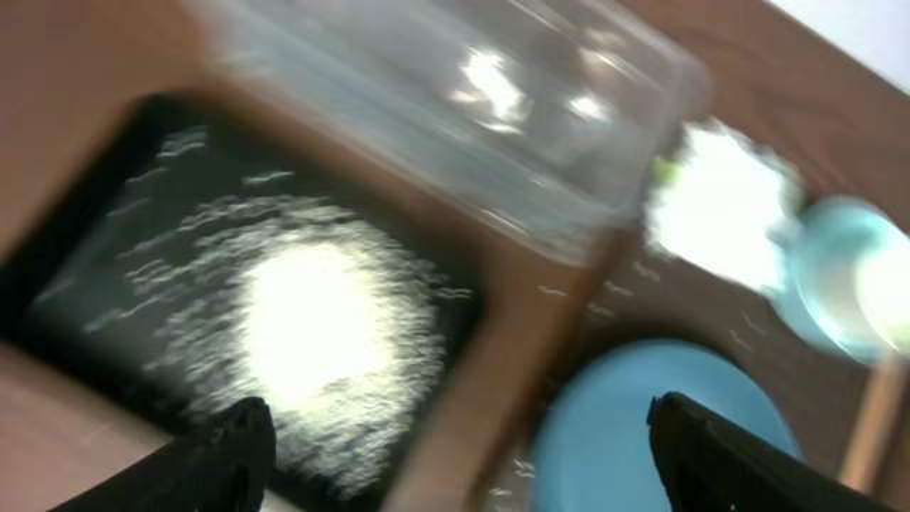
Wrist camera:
Is the black tray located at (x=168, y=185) further left than the gripper is?
=> Yep
What is the depth gap between the gripper fingertips and the black tray, along the approach direction only? Use a full sentence.
=> The fingertips would come level with the black tray after a forward move of 239 millimeters.
